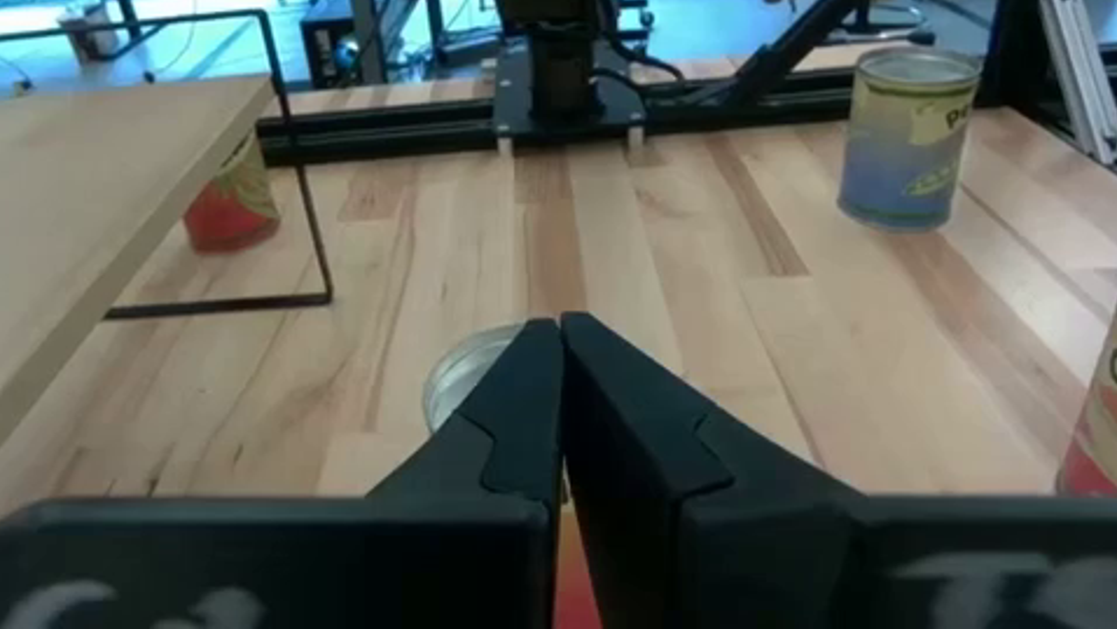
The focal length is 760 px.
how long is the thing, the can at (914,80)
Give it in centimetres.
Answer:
Approximately 11.3 centimeters.
